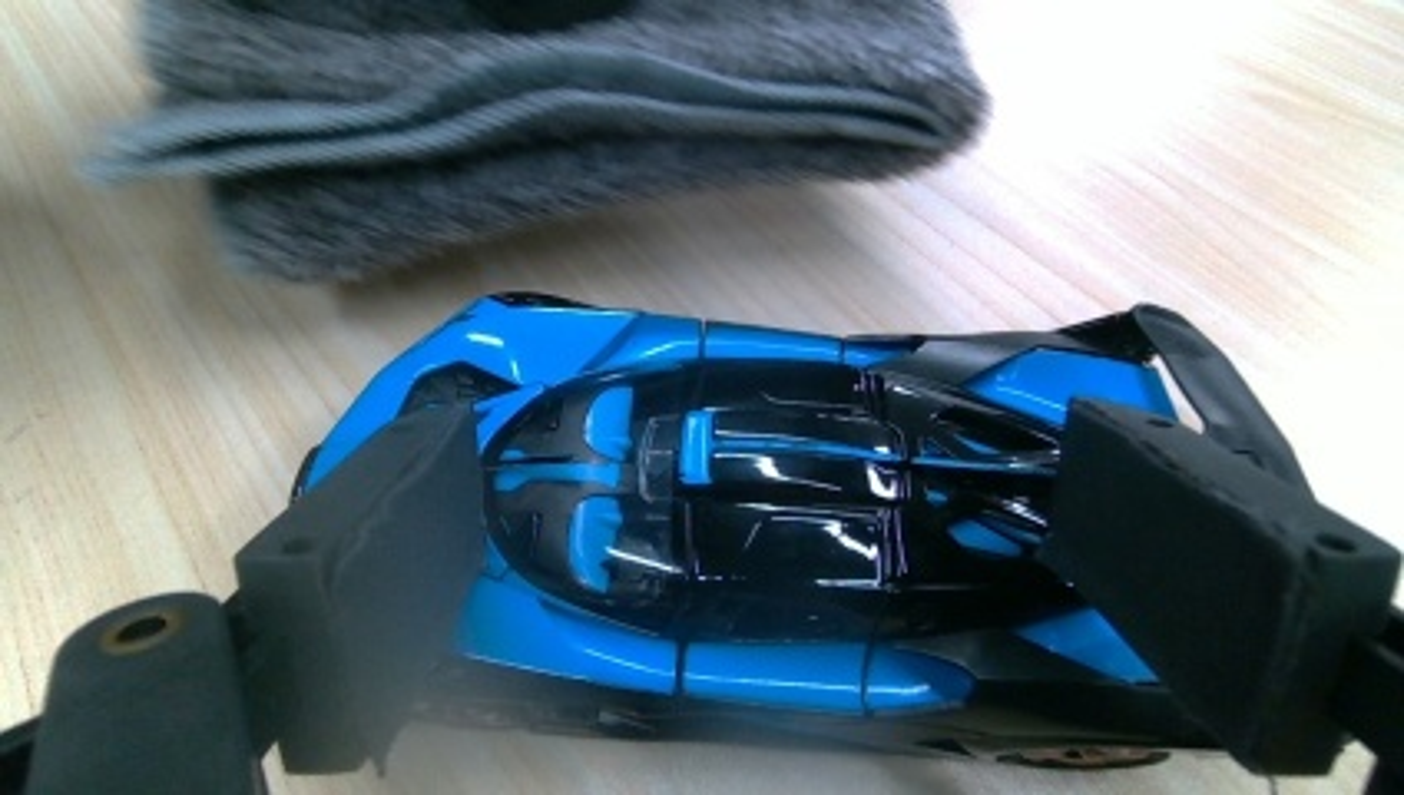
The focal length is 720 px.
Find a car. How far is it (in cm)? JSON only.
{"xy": [756, 531], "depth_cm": 9.6}
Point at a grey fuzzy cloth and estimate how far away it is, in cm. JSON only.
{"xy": [392, 130], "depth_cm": 12.8}
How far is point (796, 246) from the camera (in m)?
0.17
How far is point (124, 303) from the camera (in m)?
0.15
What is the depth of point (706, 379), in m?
0.12
